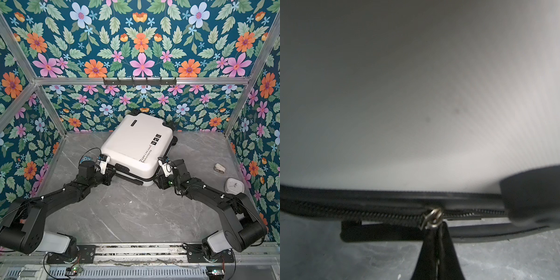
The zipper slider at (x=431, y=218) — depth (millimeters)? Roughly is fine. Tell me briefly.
Close to 86 millimeters.
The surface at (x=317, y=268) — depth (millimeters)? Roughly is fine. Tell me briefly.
Close to 151 millimeters.
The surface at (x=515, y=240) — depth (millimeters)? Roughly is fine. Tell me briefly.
Close to 183 millimeters.
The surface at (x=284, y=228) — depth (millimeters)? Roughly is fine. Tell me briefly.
Close to 162 millimeters.
